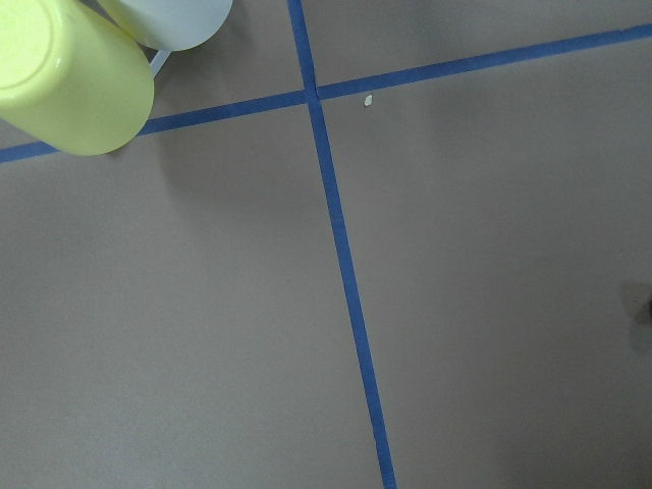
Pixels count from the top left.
Input: Say whether pixel (22, 120) sits closer to the lens than pixel (572, 350) does. Answer yes or no.
Output: Yes
Input: Report the point-to-point distance between pixel (315, 107) and pixel (110, 23). (in mm)
Output: ~148 mm
Input: I need to know: is pixel (31, 270) nearer the camera than pixel (110, 23) is? Answer yes or no.
Output: No
Input: quick q: pixel (410, 220) under 500 mm from the cam? Answer yes or no.
Output: Yes
Input: For this image, determine the depth of pixel (315, 107). (in mm)
Output: ~341 mm
Input: What's the camera's distance to pixel (547, 315)? (in mm)
Output: ~356 mm
